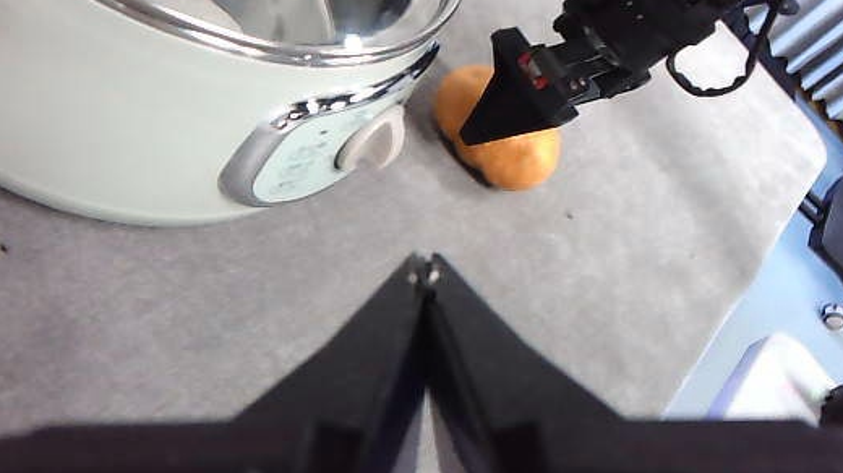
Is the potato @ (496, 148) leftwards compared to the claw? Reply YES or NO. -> NO
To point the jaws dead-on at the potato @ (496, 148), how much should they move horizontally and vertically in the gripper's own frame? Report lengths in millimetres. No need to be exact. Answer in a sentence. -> To line the gripper up with the potato @ (496, 148) in its own frame, it should move 47 mm right and 103 mm down.
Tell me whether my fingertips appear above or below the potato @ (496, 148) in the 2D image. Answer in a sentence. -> The fingertips appear below the potato @ (496, 148) in the 2D image.
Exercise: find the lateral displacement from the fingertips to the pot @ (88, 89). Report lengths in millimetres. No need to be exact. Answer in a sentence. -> The arm's lateral step to align the jaws with the pot @ (88, 89) is 116 mm left.
